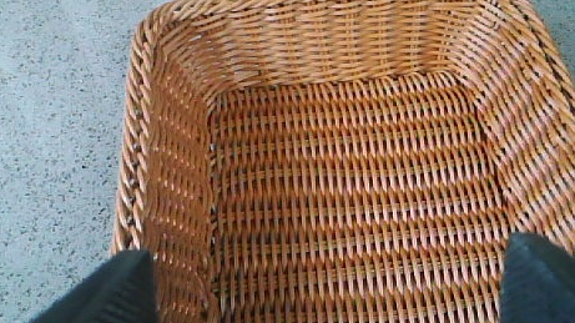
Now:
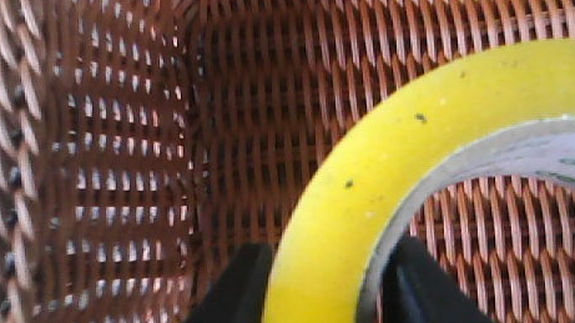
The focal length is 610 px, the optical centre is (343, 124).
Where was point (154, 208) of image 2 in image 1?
[192, 192]
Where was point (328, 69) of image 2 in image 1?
[289, 132]
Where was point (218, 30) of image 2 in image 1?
[227, 115]
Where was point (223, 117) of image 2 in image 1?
[229, 157]
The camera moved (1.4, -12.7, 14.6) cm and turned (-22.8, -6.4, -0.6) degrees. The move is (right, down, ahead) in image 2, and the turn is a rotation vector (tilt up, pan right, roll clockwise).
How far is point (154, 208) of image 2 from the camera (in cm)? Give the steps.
Same point in image 1: (192, 192)
Lens distortion: small
Without the rotation = (192, 192) rotated by (22.8, 6.4, 0.6) degrees = (260, -56)
Disparity in y = -56 - 208 = -264 px
Pixels from centre = -56 - 124 = -180 px
Depth = (focal length · move down - pixels from centre · move ahead) / disparity = (610 · (-12.7) - (-180) · 14.6) / (-264) = (-7747 - (-2628)) / (-264) = -5119 / (-264) = 19.4 cm
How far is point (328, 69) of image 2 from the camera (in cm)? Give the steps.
Same point in image 1: (289, 132)
Lens distortion: small
Without the rotation = (289, 132) rotated by (22.8, 6.4, 0.6) degrees = (358, -123)
Disparity in y = -123 - 69 = -192 px
Pixels from centre = -123 - 124 = -247 px
Depth = (focal length · move down - pixels from centre · move ahead) / disparity = (610 · (-12.7) - (-247) · 14.6) / (-192) = (-7747 - (-3606.2)) / (-192) = -4140.8 / (-192) = 21.6 cm
